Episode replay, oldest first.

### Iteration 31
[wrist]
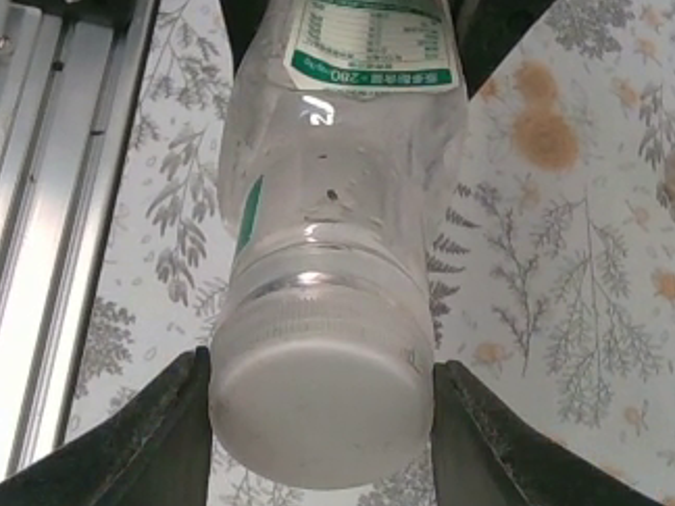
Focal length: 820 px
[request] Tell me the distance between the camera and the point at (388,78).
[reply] around 20.0 cm
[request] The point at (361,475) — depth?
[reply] around 14.8 cm
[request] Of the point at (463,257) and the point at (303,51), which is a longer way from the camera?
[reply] the point at (463,257)
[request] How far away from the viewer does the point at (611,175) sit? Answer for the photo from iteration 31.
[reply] around 53.2 cm

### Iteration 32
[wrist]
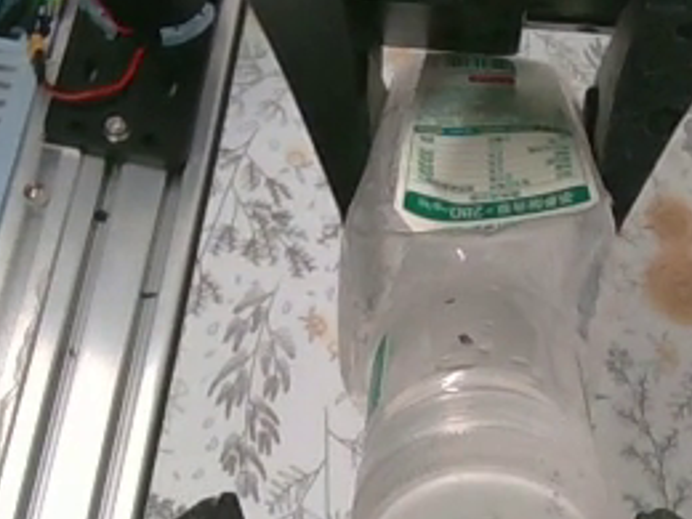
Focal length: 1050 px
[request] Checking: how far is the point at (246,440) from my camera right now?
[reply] around 48.1 cm
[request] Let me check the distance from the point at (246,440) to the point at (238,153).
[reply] around 15.8 cm
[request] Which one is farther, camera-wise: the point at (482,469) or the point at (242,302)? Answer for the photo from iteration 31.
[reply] the point at (242,302)
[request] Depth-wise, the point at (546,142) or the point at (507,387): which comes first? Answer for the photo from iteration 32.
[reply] the point at (507,387)
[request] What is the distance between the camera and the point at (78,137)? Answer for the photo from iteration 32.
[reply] around 54.1 cm
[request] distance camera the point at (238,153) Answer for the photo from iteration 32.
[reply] around 55.9 cm
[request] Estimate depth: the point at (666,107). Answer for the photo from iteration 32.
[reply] around 24.0 cm
